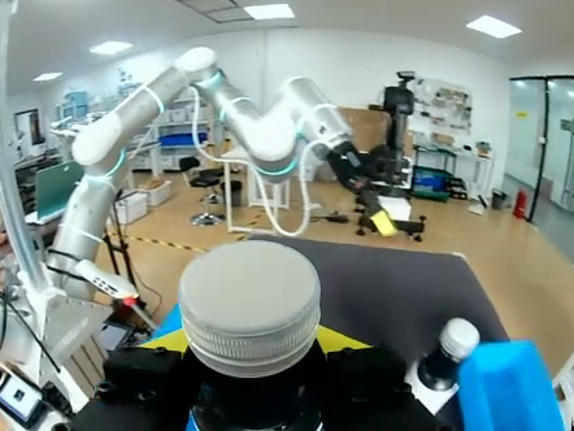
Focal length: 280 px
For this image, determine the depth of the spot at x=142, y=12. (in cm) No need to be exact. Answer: Close to 240 cm.
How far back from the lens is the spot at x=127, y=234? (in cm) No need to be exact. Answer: Depth: 234 cm.
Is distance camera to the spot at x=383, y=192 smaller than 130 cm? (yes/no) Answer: No
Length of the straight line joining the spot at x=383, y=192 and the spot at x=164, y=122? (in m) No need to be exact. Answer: The distance is about 3.64 m.
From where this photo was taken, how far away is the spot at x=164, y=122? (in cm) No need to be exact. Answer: Close to 414 cm.
